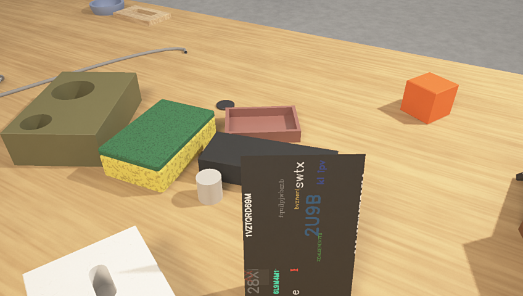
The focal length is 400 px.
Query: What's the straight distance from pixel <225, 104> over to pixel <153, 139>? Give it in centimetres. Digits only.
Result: 11.7
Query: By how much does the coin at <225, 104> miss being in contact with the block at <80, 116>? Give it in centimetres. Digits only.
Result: 8.3
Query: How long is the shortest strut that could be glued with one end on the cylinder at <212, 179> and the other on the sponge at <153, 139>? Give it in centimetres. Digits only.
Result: 2.6
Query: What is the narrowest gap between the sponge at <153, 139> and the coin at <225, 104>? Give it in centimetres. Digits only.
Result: 4.4
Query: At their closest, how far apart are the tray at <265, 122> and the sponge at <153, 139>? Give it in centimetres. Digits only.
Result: 0.9
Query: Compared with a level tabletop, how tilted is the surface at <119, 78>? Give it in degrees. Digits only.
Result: 0
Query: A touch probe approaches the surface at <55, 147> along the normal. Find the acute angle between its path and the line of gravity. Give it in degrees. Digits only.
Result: 90
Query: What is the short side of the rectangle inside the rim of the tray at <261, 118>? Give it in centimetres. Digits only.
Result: 4.0
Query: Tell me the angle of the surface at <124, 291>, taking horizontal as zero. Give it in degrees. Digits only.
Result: 0
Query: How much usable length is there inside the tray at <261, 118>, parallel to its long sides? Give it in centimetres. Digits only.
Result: 6.3
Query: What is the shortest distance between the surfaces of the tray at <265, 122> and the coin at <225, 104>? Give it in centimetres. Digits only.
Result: 1.6
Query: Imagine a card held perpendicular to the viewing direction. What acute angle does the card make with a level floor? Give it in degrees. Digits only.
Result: 54
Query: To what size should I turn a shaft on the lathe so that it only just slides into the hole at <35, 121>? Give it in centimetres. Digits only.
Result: 2.5
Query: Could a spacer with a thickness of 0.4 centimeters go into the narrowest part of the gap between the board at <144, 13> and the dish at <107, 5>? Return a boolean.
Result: True
